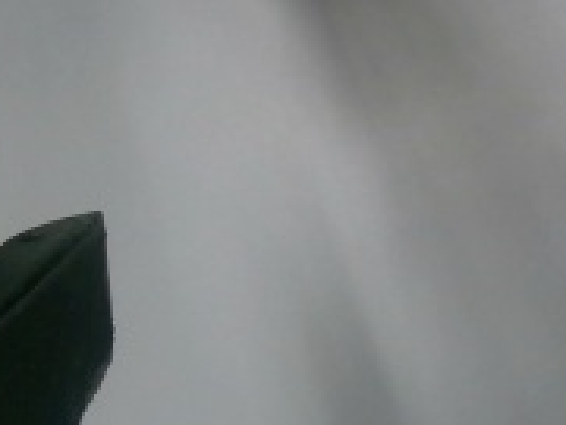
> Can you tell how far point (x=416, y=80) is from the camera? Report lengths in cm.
Approximately 23.8 cm.
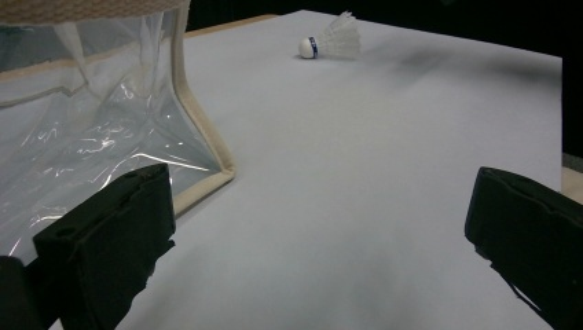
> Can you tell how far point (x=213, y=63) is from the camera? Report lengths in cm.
Approximately 39.0 cm.
